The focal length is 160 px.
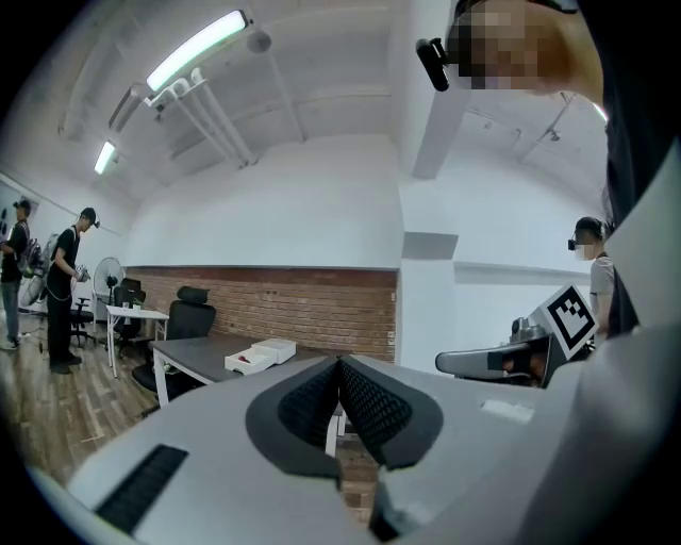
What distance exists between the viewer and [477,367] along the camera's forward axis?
12.6 cm

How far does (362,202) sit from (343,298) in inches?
34.43

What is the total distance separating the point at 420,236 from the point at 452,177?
3.128 feet

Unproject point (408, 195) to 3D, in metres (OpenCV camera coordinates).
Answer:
(0.520, -0.589, 1.103)

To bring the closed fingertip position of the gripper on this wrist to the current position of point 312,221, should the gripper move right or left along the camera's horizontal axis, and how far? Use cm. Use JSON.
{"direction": "left", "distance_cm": 25.5}

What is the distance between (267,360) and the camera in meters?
0.740

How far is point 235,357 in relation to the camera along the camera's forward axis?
0.713 metres

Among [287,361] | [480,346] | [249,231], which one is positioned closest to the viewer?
[287,361]

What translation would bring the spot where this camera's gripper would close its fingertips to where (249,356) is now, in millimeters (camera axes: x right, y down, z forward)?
(-535, 436, 698)

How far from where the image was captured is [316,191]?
4.853ft

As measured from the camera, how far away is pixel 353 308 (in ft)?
4.346

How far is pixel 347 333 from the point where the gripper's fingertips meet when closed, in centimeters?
125.9

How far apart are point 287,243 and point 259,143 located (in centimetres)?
172.2

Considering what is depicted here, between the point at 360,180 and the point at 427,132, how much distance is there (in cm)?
77.5

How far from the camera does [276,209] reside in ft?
4.907

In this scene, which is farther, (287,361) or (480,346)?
(480,346)

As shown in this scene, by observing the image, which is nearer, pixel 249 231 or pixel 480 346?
pixel 480 346

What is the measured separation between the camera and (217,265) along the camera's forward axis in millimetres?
1473

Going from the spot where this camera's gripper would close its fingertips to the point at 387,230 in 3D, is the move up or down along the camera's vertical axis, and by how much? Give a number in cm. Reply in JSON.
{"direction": "up", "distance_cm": 40.6}

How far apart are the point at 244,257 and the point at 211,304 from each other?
0.744m

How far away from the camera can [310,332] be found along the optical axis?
4.336ft

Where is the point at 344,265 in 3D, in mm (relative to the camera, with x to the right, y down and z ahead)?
(36, -55, 1271)

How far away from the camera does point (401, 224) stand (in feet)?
3.609

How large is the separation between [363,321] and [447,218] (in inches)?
40.86

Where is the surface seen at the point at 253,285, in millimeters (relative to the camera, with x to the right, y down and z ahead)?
(-856, 133, 1491)

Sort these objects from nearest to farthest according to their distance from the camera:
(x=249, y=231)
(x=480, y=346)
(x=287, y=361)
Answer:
(x=287, y=361), (x=480, y=346), (x=249, y=231)
